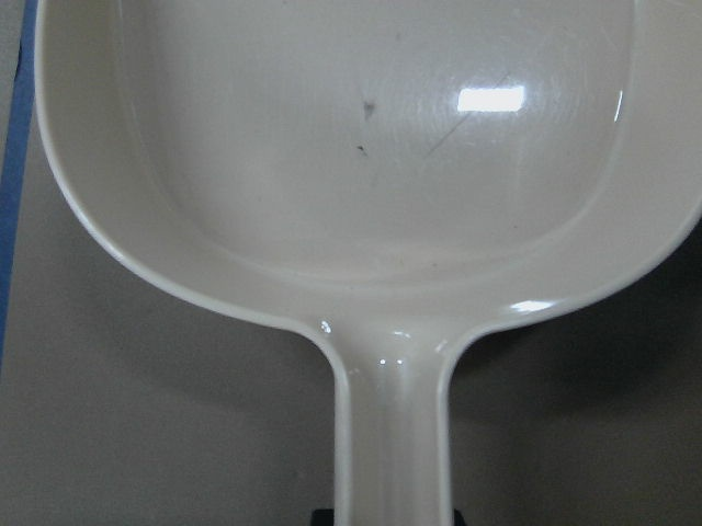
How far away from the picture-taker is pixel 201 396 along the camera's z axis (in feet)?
0.67

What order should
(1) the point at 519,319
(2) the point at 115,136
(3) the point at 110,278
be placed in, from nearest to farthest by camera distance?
(1) the point at 519,319, (2) the point at 115,136, (3) the point at 110,278

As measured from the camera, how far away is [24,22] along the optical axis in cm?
22.0

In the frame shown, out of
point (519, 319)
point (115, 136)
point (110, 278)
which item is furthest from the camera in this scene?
point (110, 278)

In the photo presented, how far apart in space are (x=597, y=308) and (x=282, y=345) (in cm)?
12.3

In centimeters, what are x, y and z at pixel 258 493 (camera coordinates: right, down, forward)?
(-3.7, 9.0, 20.1)

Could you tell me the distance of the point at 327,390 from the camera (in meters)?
0.20

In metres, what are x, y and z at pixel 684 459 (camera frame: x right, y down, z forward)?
(0.126, 0.073, 0.191)

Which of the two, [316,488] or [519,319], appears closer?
[519,319]

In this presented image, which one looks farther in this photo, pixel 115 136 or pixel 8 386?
pixel 8 386

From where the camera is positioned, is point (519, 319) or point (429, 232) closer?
point (519, 319)

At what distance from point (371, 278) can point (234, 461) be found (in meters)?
0.09

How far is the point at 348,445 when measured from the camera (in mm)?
135

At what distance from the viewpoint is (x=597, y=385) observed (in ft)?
0.64

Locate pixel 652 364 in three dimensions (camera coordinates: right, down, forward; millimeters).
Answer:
(115, 38, 194)

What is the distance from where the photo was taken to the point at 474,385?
0.20 meters

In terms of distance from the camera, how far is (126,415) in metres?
0.21

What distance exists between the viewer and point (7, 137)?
21.7cm

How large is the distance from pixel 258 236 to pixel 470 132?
0.293ft

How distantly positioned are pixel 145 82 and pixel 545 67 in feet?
0.50

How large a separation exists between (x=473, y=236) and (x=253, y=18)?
0.393ft

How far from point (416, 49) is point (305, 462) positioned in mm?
166

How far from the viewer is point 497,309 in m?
0.15
